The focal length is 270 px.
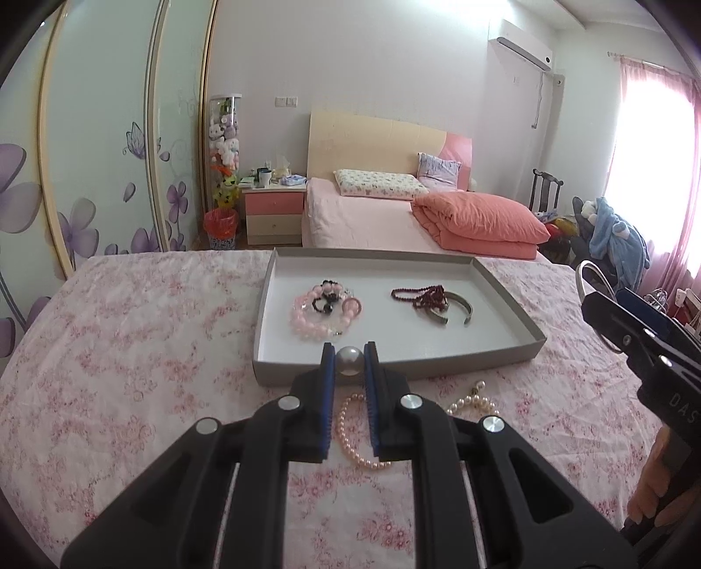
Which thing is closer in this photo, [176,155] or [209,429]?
[209,429]

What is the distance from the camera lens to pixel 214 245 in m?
1.79

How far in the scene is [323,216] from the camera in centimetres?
142.0

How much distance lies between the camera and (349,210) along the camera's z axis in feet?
5.05

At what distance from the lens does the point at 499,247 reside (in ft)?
4.03

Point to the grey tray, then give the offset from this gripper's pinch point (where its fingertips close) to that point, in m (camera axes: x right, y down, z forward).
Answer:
(508, 302), offset (0.227, -0.010, 0.205)

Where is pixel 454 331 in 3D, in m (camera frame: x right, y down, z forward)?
(0.129, 0.056, 0.310)

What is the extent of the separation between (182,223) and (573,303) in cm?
202.8

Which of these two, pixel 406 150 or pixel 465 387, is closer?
pixel 465 387

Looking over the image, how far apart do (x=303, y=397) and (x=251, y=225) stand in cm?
201.2

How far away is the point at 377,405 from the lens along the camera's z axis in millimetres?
76

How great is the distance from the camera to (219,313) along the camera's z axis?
29.2cm

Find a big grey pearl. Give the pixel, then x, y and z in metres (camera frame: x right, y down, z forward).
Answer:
(349, 360), at (0.000, 0.034, 0.119)

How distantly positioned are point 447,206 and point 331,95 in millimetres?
1392

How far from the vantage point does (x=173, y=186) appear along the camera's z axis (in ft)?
4.44

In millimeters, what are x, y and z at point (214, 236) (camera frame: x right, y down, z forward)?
(-977, -354, 1749)

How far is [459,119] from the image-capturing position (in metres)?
1.99

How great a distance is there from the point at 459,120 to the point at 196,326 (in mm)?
2627

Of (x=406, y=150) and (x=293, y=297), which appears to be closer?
(x=293, y=297)
